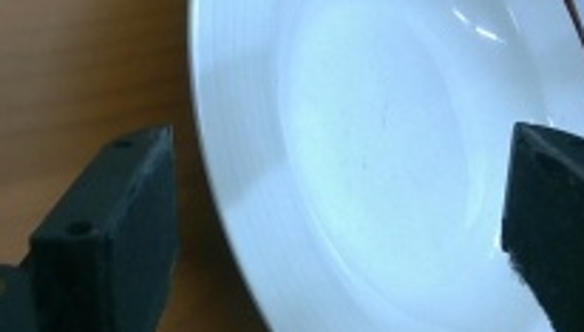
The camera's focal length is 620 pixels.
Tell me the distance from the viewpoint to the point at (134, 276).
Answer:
7.8 centimeters
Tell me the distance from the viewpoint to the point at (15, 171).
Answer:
13.3 centimeters
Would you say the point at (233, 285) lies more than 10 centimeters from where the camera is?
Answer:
Yes
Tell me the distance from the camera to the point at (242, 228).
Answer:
12.6 centimeters
